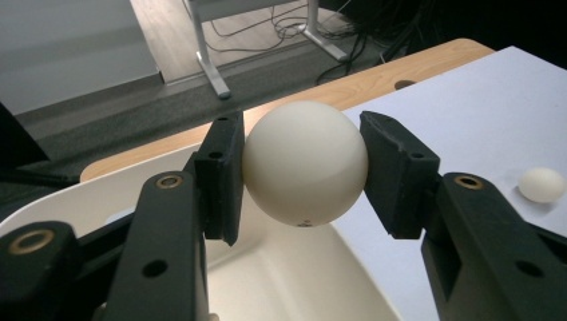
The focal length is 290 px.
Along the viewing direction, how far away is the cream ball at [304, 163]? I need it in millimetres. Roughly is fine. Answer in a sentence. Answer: The distance between the lens and the cream ball at [304, 163] is 98 millimetres.
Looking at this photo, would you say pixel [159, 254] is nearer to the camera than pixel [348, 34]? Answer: Yes.
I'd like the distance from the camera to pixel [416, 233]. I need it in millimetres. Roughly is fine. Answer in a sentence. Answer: Pixel [416, 233] has a depth from the camera of 90 millimetres.
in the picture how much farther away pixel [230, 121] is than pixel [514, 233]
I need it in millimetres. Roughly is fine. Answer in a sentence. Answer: From the camera, pixel [230, 121] is more distant than pixel [514, 233] by 45 millimetres.
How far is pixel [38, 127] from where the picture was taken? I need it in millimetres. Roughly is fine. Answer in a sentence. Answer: Seen from the camera, pixel [38, 127] lies at a depth of 1512 millimetres.
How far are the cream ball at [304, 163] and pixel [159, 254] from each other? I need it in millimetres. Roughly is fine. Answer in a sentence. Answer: The cream ball at [304, 163] and pixel [159, 254] sit about 55 millimetres from each other.
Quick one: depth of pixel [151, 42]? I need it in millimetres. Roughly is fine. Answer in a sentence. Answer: The distance from the camera to pixel [151, 42] is 2124 millimetres.
